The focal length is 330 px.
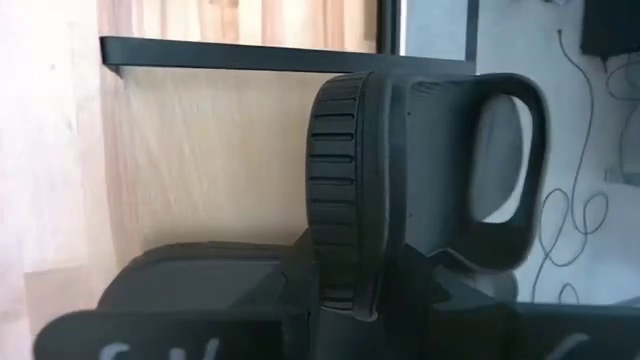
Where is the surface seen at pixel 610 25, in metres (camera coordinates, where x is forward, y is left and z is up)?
(1.700, -1.559, 0.828)

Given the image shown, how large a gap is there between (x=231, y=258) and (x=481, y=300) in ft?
0.39

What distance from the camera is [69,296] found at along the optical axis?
0.949 feet

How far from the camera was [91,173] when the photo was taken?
11.16 inches

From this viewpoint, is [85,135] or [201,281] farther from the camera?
[85,135]

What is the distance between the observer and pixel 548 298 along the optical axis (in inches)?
79.75

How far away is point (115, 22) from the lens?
0.908 ft

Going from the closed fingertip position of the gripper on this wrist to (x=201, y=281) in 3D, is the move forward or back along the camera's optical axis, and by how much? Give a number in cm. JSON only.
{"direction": "forward", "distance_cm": 3.9}

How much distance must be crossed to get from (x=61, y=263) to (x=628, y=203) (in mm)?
3050

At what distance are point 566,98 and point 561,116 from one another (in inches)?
4.10

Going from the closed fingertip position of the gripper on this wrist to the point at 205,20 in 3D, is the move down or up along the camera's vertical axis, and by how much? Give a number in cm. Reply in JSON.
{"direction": "up", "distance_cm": 17.1}

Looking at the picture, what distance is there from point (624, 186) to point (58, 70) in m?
2.96

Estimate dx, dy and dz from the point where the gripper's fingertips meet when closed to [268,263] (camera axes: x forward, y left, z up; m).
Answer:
(0.047, 0.034, -0.021)

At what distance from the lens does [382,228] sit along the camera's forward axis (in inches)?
3.54

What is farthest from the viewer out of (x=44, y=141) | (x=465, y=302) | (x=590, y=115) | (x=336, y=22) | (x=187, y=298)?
(x=590, y=115)

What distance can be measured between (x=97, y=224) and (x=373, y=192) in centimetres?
29.6

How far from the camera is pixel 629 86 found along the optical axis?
201.4cm

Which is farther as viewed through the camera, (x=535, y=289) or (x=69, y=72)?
(x=535, y=289)

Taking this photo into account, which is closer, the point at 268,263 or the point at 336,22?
the point at 268,263

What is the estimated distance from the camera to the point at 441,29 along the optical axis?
4.705 feet

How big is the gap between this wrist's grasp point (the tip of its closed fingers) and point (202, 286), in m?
0.08

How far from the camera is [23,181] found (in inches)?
10.46

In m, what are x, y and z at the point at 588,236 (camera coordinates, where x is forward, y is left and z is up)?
(2.084, -1.775, -0.358)

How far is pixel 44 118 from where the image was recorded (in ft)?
0.87

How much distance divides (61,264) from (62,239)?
2.3 cm

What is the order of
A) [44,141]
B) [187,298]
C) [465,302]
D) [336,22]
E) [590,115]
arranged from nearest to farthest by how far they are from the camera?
[465,302]
[187,298]
[44,141]
[336,22]
[590,115]

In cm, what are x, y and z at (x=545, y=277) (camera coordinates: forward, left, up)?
(198.0, -141.8, -59.4)
